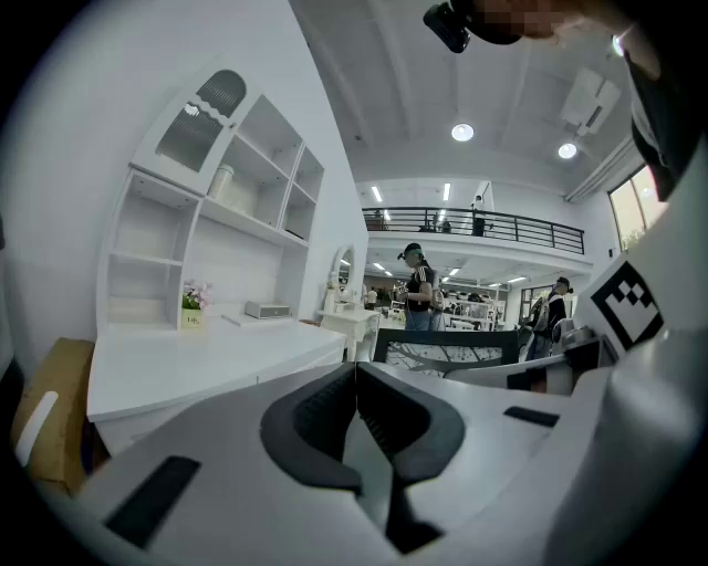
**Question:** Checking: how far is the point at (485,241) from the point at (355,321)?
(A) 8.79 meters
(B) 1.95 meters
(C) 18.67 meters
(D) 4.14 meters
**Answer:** D

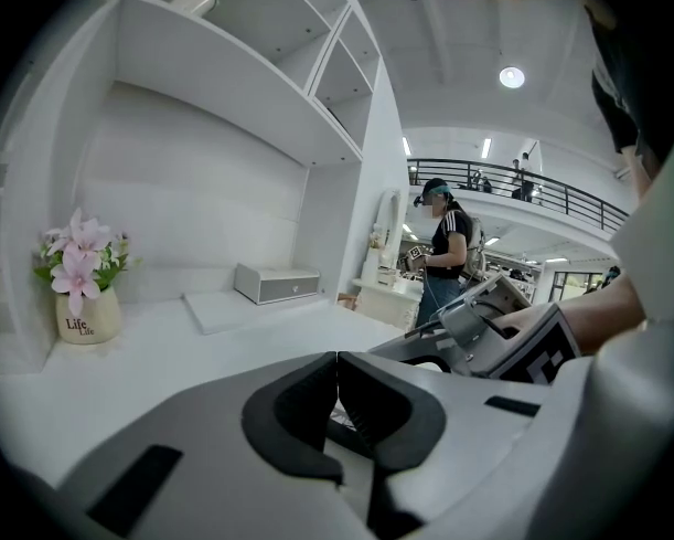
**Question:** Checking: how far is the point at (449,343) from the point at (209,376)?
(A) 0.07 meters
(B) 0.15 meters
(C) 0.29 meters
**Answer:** C

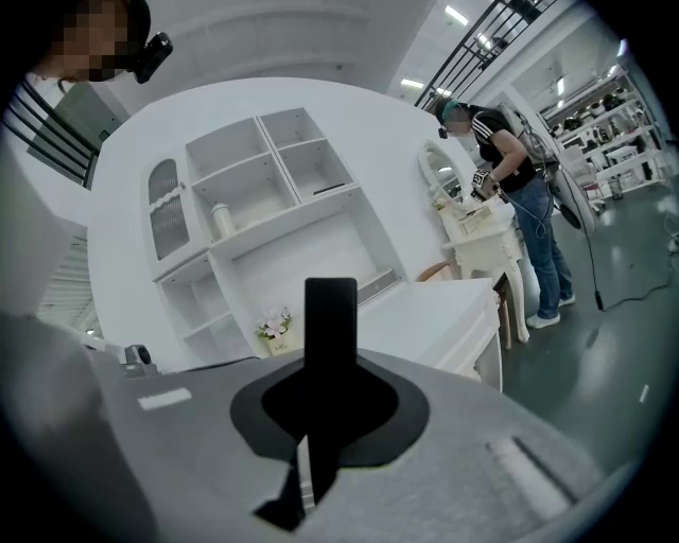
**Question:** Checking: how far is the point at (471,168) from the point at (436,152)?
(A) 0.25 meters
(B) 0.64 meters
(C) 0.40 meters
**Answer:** B

